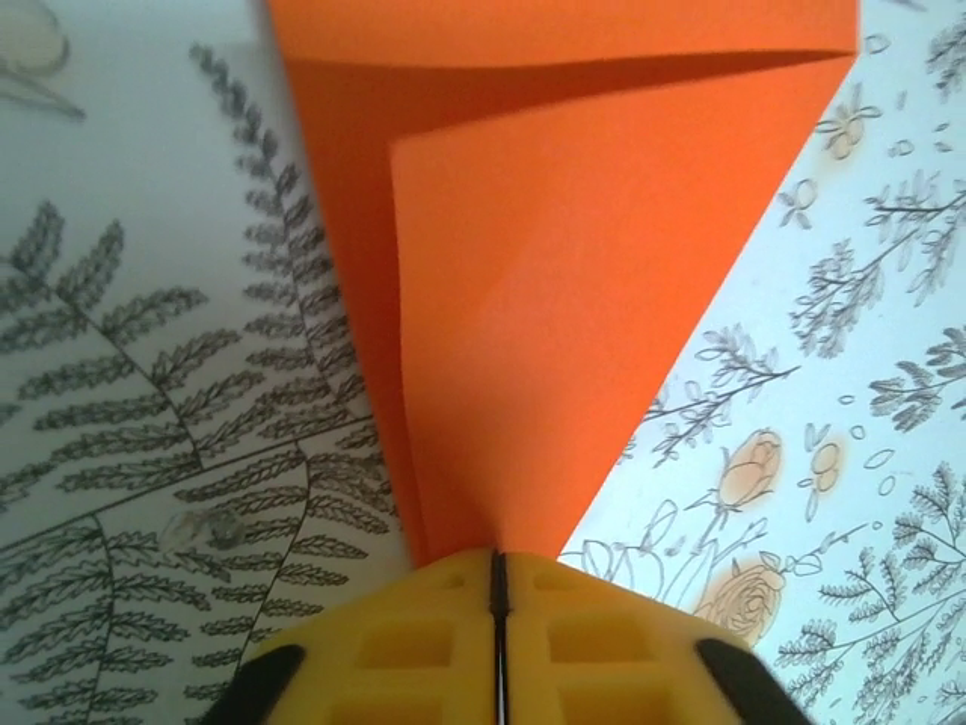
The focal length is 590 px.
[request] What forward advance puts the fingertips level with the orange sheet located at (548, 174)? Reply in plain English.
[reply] About 1.5cm, forward only.
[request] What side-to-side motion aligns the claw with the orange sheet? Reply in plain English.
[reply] From here, 0.6cm right.
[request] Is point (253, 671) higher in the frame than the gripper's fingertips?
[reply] No.
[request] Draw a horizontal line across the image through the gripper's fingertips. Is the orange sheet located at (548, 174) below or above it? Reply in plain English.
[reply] The orange sheet located at (548, 174) appears above the gripper's fingertips in the image.
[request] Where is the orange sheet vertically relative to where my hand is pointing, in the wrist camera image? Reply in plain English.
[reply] 6.0cm up relative to the gripper axis.
